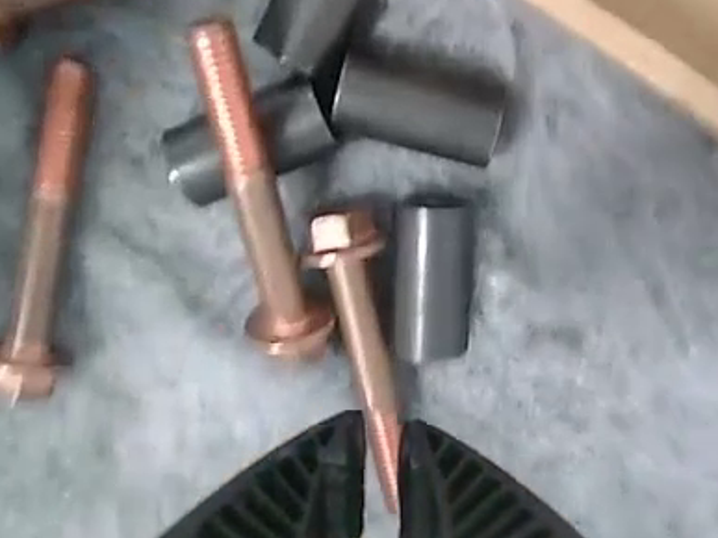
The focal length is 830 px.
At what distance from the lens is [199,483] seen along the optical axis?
21.3cm

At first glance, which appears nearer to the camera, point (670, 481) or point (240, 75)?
point (240, 75)

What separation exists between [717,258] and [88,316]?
150 mm

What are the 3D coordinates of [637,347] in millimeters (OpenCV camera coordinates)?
(67, 19, 196)

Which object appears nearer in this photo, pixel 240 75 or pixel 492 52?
pixel 240 75

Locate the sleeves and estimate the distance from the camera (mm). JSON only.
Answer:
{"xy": [431, 279], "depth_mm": 186}

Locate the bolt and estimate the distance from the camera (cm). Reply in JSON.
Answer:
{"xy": [359, 316], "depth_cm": 19.0}

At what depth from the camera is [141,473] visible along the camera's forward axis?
8.42 inches

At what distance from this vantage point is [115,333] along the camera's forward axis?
0.207 m

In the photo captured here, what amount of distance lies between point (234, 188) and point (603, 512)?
121mm

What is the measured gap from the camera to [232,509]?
0.345ft

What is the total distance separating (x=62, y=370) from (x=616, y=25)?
14.6 centimetres

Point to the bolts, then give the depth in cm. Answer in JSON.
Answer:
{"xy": [232, 177], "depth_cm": 17.5}

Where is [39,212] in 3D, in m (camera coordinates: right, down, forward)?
(-0.070, -0.012, 0.195)

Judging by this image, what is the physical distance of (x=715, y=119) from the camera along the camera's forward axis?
0.485ft

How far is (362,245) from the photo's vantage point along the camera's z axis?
18.5 centimetres

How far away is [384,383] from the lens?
7.67 inches

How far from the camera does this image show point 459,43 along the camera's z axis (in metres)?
0.189

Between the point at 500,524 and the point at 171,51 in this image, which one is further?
the point at 171,51

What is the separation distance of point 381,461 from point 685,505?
7.8 cm
